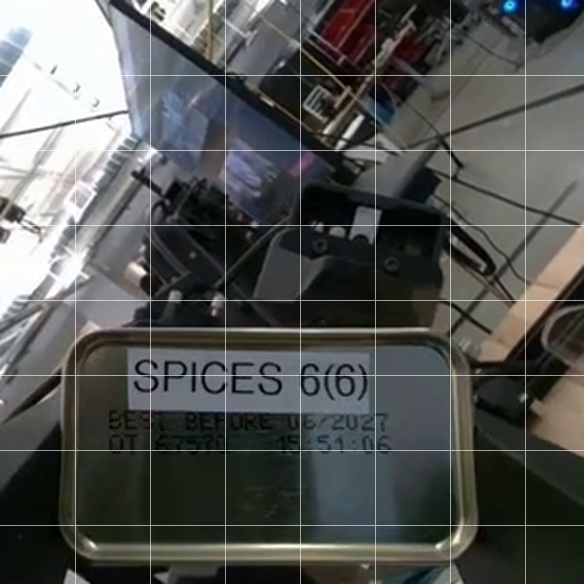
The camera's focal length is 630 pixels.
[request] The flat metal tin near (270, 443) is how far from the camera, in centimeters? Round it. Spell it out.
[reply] Nine centimetres
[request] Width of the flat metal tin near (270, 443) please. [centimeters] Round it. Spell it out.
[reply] Three centimetres
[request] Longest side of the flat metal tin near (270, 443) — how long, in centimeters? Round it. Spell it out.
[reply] Six centimetres
